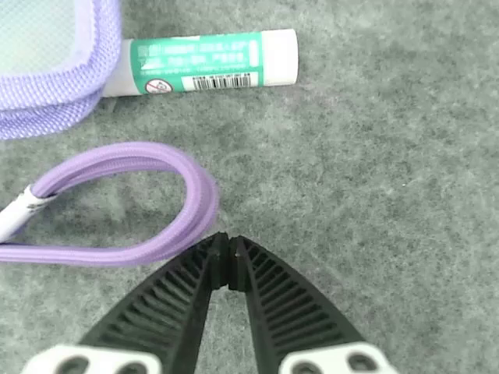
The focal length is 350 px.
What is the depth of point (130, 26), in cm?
14.3
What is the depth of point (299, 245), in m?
0.13
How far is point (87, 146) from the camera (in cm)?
13.7
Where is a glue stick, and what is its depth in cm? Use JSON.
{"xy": [203, 65], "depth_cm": 12.7}
